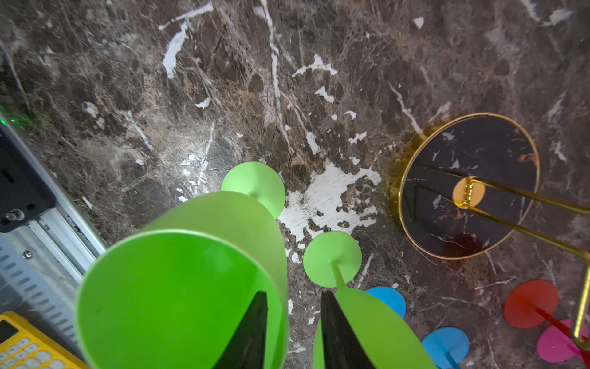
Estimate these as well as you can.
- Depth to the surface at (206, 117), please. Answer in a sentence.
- The camera is separated from the surface at (206, 117) by 218 mm.
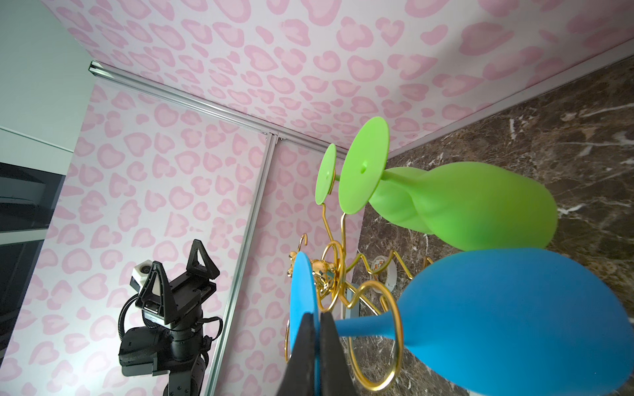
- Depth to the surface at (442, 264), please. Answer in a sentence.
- The camera is separated from the surface at (442, 264) by 138 mm.
